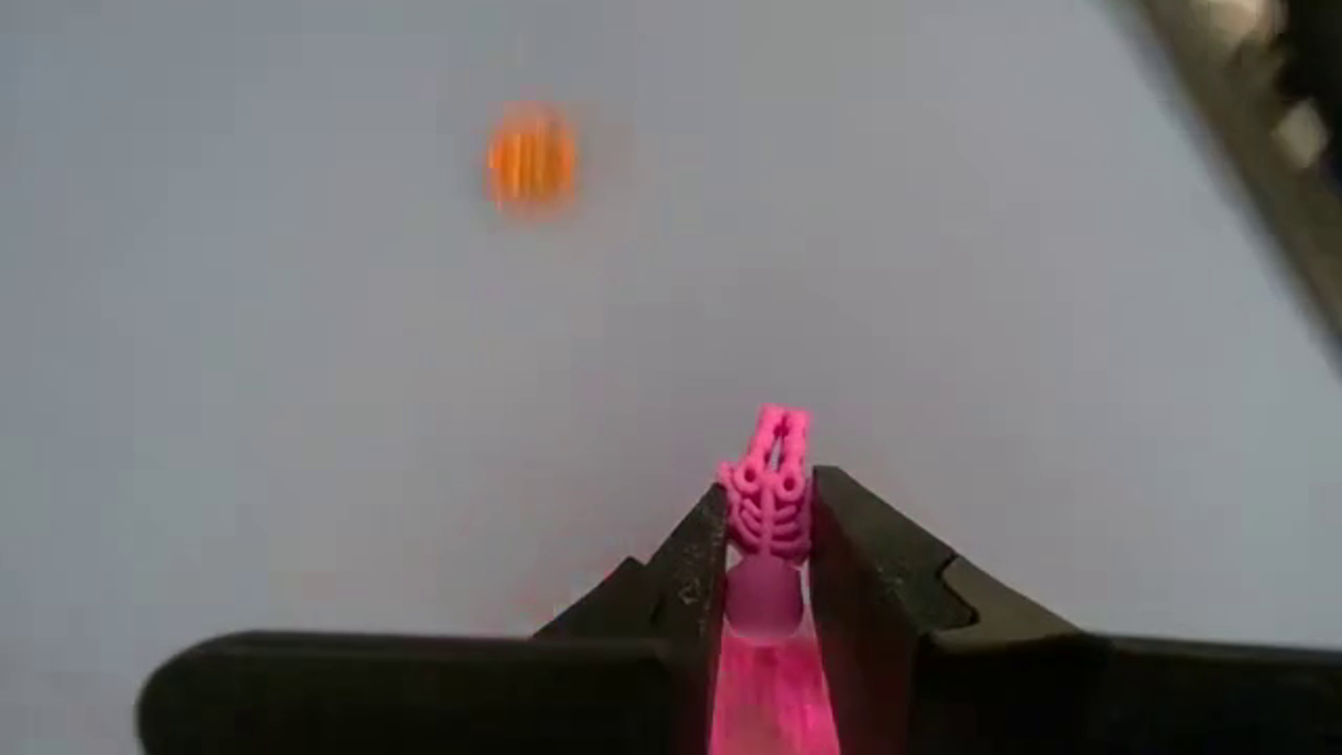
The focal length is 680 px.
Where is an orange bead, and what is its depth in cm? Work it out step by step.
Position in the image: (533, 145)
Opposite edges: (531, 105), (531, 210)
Apparent size = 210 - 105 = 105 px
Physical size ≈ 3.1 cm
Depth = focal length * physical size / apparent size = 680 * 3.1 / 105 = 20.1 cm
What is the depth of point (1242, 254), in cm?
19.9
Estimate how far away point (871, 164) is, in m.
0.195
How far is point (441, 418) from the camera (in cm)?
18.2
